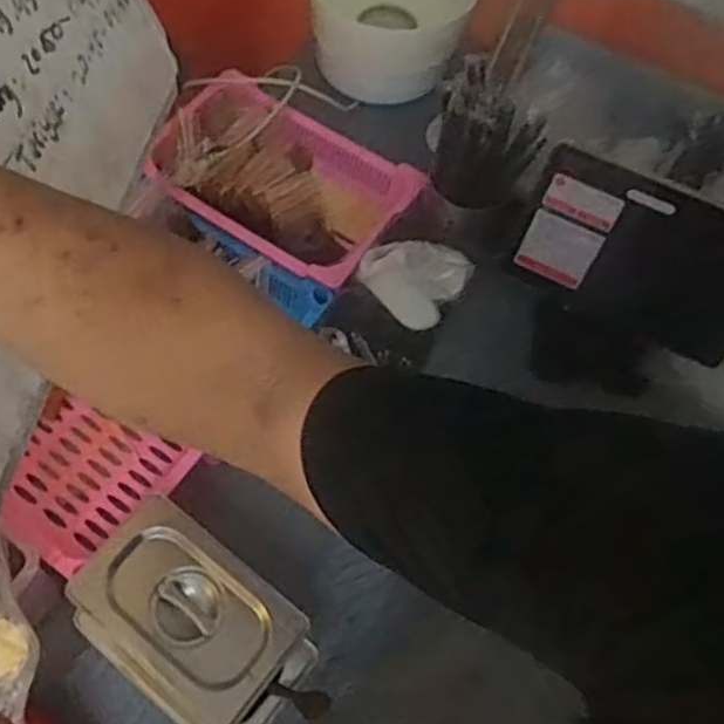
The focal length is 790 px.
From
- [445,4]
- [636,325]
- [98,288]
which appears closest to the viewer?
[98,288]

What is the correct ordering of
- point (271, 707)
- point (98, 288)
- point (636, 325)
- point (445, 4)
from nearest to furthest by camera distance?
point (98, 288)
point (271, 707)
point (636, 325)
point (445, 4)

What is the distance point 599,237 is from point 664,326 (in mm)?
124

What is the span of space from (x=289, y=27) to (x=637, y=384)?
0.84 meters

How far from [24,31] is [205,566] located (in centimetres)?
43.4

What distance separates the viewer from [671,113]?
3.196ft

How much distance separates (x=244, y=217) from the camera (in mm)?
898

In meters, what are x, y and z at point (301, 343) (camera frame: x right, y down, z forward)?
(-0.029, -0.009, 0.364)

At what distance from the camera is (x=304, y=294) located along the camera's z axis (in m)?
0.87

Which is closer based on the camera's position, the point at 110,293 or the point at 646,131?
the point at 110,293

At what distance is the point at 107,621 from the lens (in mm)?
638

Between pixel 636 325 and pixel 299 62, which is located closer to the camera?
pixel 636 325

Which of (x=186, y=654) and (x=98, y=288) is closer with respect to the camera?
(x=98, y=288)

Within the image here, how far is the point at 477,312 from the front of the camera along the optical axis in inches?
34.71

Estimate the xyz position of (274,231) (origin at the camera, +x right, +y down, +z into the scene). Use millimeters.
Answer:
(-101, -149, 892)

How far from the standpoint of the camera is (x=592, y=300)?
0.87m

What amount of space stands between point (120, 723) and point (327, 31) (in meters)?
0.84

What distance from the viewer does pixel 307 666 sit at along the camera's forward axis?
2.099ft

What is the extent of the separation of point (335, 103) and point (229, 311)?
0.77 metres

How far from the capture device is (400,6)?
100.4 cm

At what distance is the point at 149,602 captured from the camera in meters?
0.65

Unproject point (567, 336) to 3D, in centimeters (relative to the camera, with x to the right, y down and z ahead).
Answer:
(22.9, -2.9, 90.9)

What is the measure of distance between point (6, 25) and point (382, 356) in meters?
0.51
